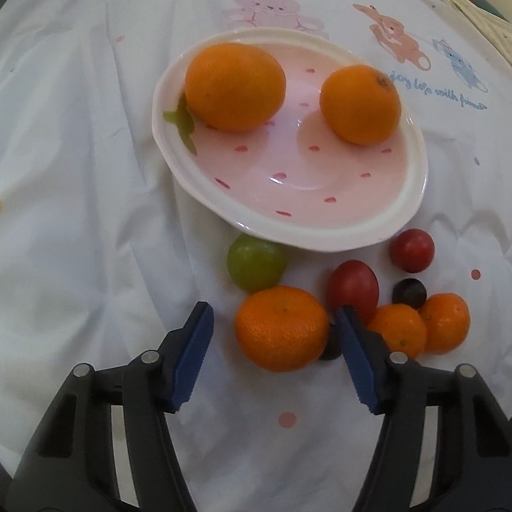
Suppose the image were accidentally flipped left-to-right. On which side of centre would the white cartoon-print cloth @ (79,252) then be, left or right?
Right

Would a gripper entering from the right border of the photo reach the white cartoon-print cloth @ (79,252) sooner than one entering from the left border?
No

